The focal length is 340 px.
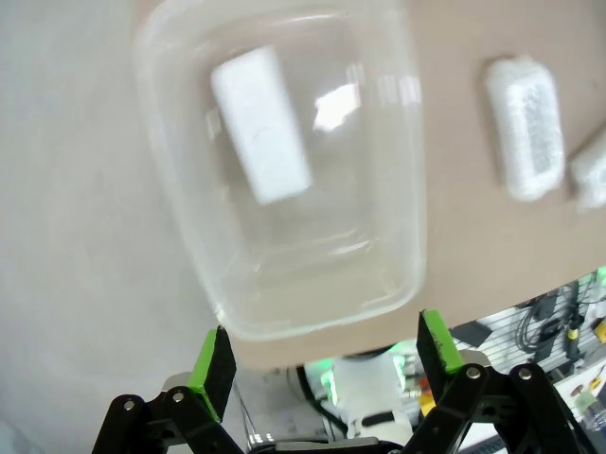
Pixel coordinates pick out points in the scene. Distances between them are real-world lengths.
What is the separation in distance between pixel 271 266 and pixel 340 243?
9.2cm

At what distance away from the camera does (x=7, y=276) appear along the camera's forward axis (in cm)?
137.5

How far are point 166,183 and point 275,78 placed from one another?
129 millimetres

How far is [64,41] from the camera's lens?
0.85 metres

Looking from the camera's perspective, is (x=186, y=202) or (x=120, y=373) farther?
(x=120, y=373)

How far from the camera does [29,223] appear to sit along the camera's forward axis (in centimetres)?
127.4

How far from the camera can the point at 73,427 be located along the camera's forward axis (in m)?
1.94

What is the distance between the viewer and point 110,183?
48.87 inches

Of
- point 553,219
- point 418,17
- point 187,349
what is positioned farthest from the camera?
point 187,349

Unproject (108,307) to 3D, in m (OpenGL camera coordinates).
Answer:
(-0.961, -0.378, -1.482)

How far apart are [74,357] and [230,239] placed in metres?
1.91

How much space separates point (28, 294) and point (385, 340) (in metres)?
1.89

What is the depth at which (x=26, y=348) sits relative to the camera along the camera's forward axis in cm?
159.3

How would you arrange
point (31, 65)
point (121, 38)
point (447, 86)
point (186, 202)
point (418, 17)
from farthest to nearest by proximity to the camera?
1. point (31, 65)
2. point (121, 38)
3. point (447, 86)
4. point (418, 17)
5. point (186, 202)

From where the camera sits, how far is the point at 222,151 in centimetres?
36.5

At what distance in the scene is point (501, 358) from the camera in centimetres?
77.8

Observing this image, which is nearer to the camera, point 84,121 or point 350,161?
point 350,161

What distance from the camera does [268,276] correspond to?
438 millimetres

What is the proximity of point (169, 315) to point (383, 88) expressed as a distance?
148.1 centimetres

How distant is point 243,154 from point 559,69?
1.414 ft

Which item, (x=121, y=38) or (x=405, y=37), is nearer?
(x=405, y=37)

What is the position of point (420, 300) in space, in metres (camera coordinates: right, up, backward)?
(0.173, -0.101, -0.475)

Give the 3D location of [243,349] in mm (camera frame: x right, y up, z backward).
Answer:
(-89, -178, -492)
